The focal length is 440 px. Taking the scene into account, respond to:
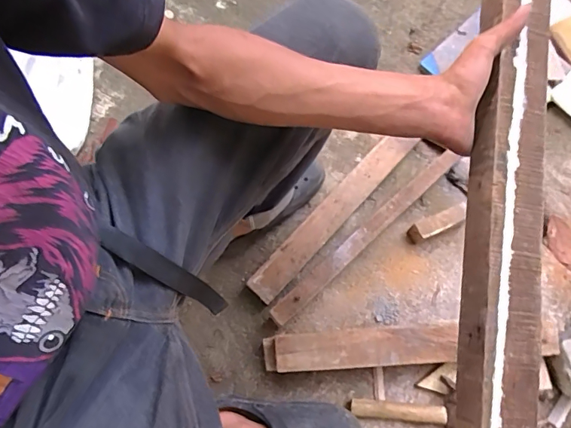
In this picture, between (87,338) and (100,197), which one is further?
(100,197)

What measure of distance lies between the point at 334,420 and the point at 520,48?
24.37 inches

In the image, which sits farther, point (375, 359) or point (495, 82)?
point (375, 359)

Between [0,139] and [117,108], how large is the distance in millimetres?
753

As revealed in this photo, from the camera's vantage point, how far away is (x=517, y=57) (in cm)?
42.8

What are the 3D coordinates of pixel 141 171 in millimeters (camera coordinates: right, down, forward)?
(-156, -46, 482)

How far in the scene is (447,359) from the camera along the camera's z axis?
2.500 feet

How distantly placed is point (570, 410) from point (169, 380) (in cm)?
76.1

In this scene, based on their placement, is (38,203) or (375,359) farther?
(375,359)

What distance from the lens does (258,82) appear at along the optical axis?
41.5 centimetres

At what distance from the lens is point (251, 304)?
861mm

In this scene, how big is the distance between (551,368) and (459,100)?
0.649m

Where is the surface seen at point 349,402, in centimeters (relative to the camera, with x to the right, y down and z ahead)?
(11.7, 34.4, 80.6)

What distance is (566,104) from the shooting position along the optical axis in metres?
0.987

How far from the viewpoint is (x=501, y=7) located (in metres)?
0.437

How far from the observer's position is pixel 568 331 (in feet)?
2.772

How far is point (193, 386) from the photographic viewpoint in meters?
0.495

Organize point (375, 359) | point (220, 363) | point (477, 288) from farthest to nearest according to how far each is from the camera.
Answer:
1. point (220, 363)
2. point (375, 359)
3. point (477, 288)

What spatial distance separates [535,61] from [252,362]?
666mm

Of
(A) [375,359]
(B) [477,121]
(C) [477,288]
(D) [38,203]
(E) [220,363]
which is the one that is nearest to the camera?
(D) [38,203]

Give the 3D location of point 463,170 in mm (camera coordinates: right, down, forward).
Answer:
(372, -90, 924)

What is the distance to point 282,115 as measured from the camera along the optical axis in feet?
1.384

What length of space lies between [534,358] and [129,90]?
35.76 inches
